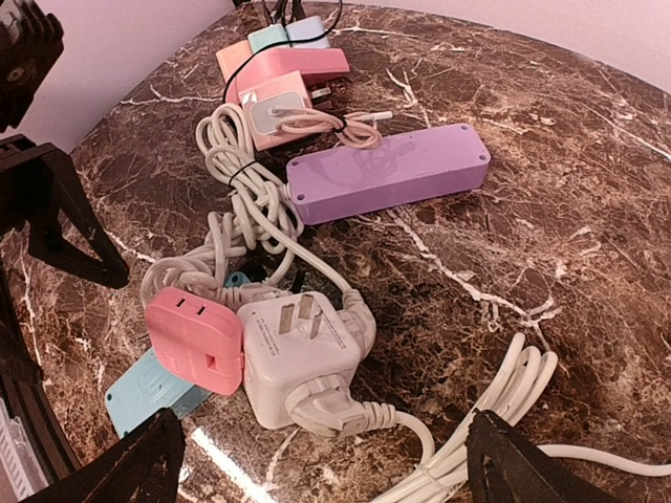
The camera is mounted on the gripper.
Work out how far the white cube socket @ <299, 351> is from the camera's viewpoint.
Answer:
It's roughly 177mm from the lens.
Work out how far the white cube socket @ <299, 351> is from the white plug @ <330, 402>.
Answer:
Roughly 31mm in a straight line.
Which is further off, the pink adapter @ <196, 341> or the spot at pixel <406, 64>?
Answer:
The spot at pixel <406, 64> is more distant.
